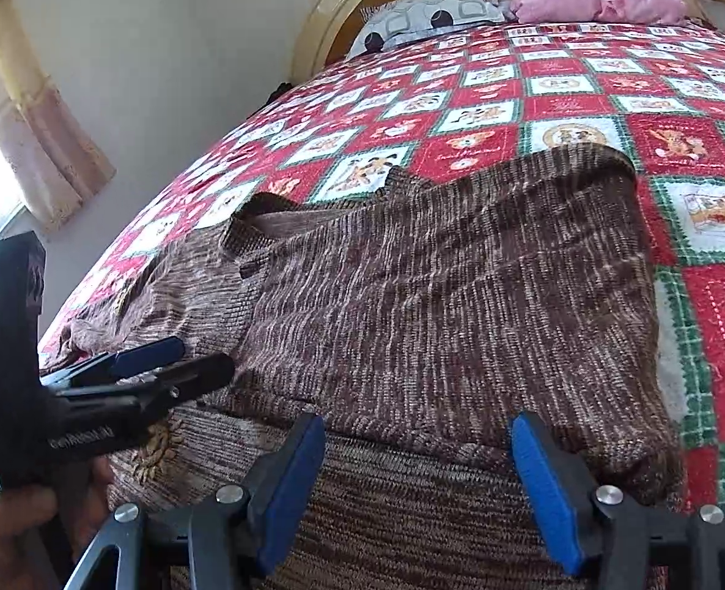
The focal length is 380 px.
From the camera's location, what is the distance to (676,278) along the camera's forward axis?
121mm

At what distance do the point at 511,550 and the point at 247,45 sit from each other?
2186 mm

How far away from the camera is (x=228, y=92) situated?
185.3cm

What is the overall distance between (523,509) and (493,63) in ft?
2.02

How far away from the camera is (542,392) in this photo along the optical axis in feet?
0.34

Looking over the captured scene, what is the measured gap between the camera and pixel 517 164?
0.555 feet

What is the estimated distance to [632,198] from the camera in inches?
5.24

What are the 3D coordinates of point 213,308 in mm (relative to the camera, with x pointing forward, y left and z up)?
(246, 104, -8)

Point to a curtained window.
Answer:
(15,115)

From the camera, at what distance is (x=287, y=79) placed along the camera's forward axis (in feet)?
5.54

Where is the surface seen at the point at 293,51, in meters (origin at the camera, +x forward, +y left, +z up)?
(1.552, 0.383, 1.200)

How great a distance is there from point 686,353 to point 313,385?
148mm

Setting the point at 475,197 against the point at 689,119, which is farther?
the point at 689,119

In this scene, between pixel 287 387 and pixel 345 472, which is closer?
pixel 345 472

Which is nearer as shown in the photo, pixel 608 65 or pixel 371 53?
pixel 608 65

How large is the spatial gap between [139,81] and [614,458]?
2.08 metres

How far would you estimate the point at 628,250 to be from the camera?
124 millimetres

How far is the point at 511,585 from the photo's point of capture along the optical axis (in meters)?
0.07
